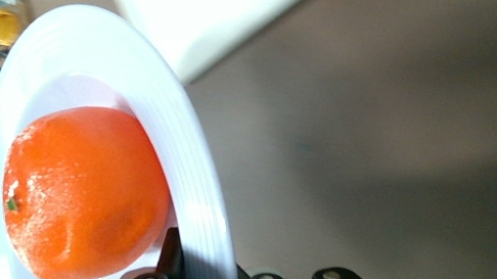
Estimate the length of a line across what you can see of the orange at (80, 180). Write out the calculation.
Physical span ≈ 7.0 cm
Edges: (63, 110), (104, 275)
Apparent span = sqrt((104 - 63)^2 + (275 - 110)^2) = 170 px
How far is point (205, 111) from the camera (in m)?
0.355
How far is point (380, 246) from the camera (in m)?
0.230
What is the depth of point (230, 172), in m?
0.357
